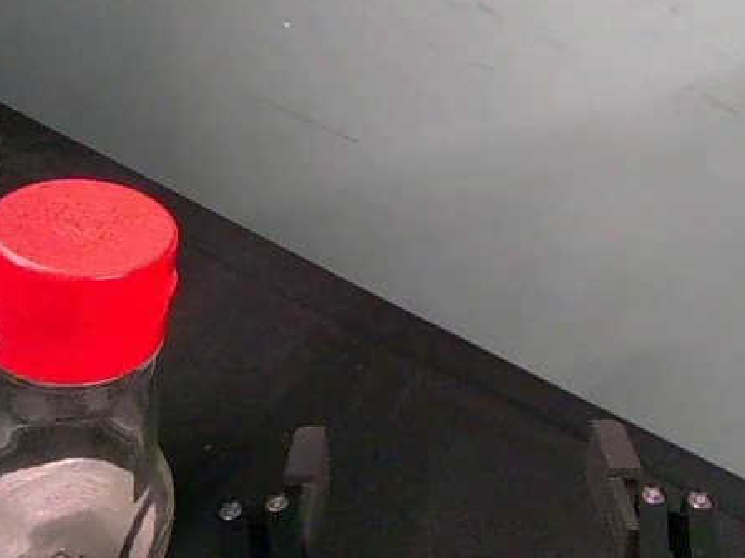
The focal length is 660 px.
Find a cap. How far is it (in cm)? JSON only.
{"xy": [70, 276], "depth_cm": 9.5}
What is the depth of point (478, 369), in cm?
37.9
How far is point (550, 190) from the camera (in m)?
0.662
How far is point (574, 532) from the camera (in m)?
0.305
